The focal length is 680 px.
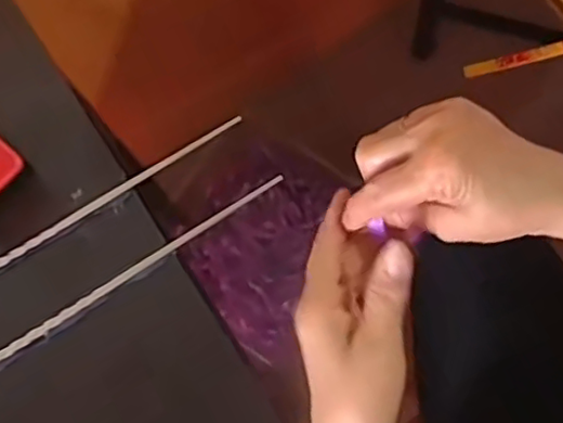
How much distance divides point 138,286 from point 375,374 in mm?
152

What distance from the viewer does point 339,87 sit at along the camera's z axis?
109.4 centimetres

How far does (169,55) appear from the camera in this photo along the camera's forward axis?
912 millimetres

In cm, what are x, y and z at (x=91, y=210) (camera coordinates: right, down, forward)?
(-11.4, -0.1, 43.5)

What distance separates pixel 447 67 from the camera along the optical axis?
4.231ft

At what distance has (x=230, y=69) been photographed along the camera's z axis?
0.982 m

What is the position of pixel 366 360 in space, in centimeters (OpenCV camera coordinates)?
(4.5, 7.7, 35.7)

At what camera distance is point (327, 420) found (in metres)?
0.374

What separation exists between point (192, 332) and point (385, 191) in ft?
0.459

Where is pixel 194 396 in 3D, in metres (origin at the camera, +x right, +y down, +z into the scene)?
(-0.047, 0.103, 0.399)

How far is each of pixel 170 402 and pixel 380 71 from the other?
0.817 meters

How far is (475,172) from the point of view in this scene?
350 millimetres

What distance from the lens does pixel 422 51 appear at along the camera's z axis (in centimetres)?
128.4

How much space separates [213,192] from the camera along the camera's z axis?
1119 millimetres

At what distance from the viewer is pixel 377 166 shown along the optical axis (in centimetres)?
38.5

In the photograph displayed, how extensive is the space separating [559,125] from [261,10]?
0.670 m
